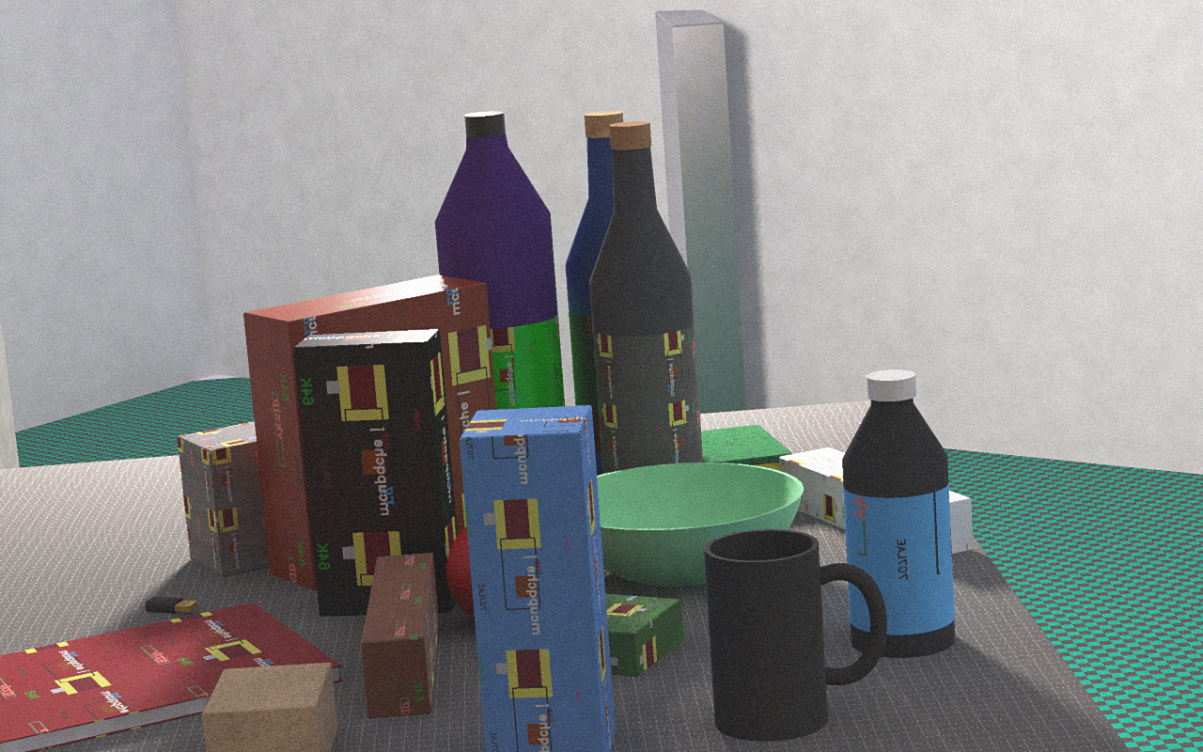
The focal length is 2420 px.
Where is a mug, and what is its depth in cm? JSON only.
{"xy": [777, 633], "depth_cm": 135.1}
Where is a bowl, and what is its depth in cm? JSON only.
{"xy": [685, 507], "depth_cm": 176.5}
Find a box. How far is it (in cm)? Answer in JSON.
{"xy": [374, 459], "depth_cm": 162.3}
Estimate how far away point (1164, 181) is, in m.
4.50
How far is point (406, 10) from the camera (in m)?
5.53
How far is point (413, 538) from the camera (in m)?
1.63
